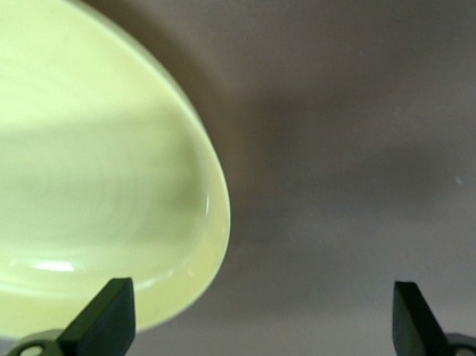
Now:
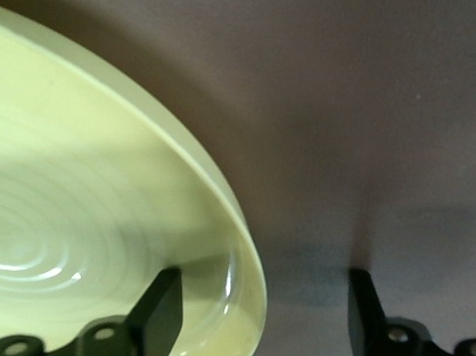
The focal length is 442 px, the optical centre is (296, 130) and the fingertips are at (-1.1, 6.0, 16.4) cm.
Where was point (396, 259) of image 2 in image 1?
[355, 194]
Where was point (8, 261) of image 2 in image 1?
[22, 199]
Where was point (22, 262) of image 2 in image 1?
[33, 200]
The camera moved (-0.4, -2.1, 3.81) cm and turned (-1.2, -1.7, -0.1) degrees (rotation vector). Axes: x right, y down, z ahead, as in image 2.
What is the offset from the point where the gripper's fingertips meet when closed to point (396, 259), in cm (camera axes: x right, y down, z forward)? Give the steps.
Match in image 1: (355, 194)
Lens distortion: small
Without the rotation = (355, 194) rotated by (1.2, 1.7, 0.1) degrees = (368, 185)
Disparity in y = 185 - 259 = -74 px
Pixels from centre = 185 - 130 = 55 px
Depth = (focal length * move down - pixels from centre * move ahead) / disparity = (442 * (-2.1) - 55 * 3.81) / (-74) = (-928.2 - 209.55) / (-74) = -1137.75 / (-74) = 15.4 cm
Right of the camera = (x - centre x) * depth / focal length = (396 - 296) * 15.4 / 442 = 3.5 cm
Down from the camera = (y - centre y) * depth / focal length = (259 - 130) * 15.4 / 442 = 4.5 cm
Offset = (right, down, depth) - fingertips = (3.5, 4.5, 15.4) - (-1.1, 6.0, 16.4) = (4.6, -1.5, -1.0) cm
Between the fingers? maybe
